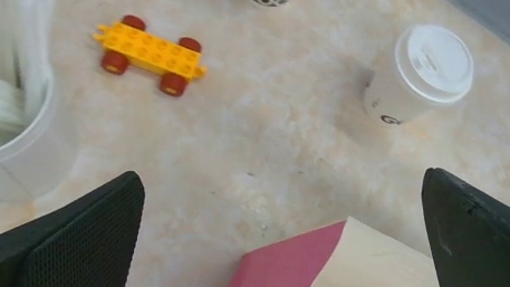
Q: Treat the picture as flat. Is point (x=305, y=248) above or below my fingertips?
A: In the picture, point (x=305, y=248) is below the fingertips.
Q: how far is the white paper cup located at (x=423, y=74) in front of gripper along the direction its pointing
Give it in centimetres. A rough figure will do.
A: That'd be 25 centimetres.
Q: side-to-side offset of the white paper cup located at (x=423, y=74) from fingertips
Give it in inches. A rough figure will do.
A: Roughly 5 inches to the right.
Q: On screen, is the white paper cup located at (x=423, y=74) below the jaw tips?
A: No.
